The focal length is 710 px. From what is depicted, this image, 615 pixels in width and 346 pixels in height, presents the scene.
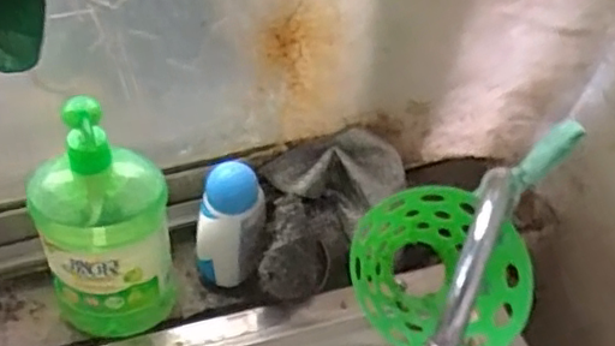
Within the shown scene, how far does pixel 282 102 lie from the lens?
0.723 m

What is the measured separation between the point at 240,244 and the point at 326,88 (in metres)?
0.180

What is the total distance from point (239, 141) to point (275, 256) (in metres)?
0.135

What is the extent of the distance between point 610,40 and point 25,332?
0.628 metres

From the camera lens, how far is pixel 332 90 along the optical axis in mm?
731

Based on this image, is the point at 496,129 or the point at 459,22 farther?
the point at 496,129

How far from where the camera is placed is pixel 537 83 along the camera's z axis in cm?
76.6

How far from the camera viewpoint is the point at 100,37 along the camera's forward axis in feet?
2.492

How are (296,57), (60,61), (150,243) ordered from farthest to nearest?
(60,61) → (296,57) → (150,243)

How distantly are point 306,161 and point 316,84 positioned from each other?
0.317 feet

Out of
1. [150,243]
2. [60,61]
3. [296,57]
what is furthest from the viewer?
[60,61]

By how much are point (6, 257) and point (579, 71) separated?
0.609 metres

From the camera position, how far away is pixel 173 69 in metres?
0.803

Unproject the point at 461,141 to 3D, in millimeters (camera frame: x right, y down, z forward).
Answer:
(172, -36, 825)

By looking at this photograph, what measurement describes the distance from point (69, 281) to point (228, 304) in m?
0.171

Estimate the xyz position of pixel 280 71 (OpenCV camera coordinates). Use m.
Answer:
(-0.027, -0.098, 0.689)

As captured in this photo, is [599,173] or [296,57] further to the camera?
[599,173]

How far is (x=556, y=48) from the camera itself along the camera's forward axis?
722mm

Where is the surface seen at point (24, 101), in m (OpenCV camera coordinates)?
(-0.327, -0.083, 0.789)

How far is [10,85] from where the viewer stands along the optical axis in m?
0.771

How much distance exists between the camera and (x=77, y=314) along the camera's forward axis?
2.205 feet

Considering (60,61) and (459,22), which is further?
(60,61)

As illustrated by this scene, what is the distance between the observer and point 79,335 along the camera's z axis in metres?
0.701
